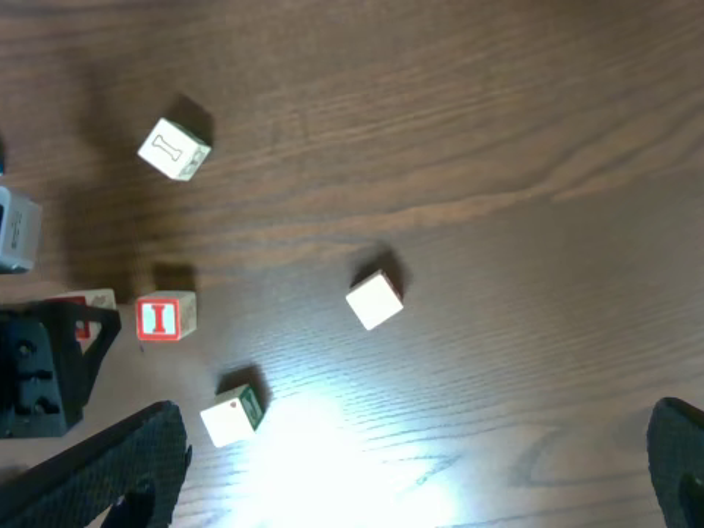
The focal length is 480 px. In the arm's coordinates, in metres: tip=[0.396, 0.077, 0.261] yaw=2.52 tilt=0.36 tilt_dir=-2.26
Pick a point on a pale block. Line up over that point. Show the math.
Pale block: at (373, 298)
Spot straight below the gripper: (401, 283)
Error right in the image ≈ -0.021 m
Error up in the image ≈ -0.007 m
Image right, in the arm's axes = (cos(yaw), sin(yaw)) = (cos(2.52), sin(2.52)) = (-0.813, 0.582)
Image up, in the arm's axes = (-sin(yaw), cos(yaw)) = (-0.582, -0.813)
Move = error right · image right + error up · image up = -0.021 · (-0.813, 0.582) + (-0.007) · (-0.582, -0.813) = (0.021, -0.007) m
Target = tip + move = (0.396, 0.077) + (0.021, -0.007) = (0.417, 0.070) m
Length of the move = √(0.021² + (-0.007)²) = 0.022 m
Already lined up (within 0.02 m)? 0.022 ≥ 0.02, so no
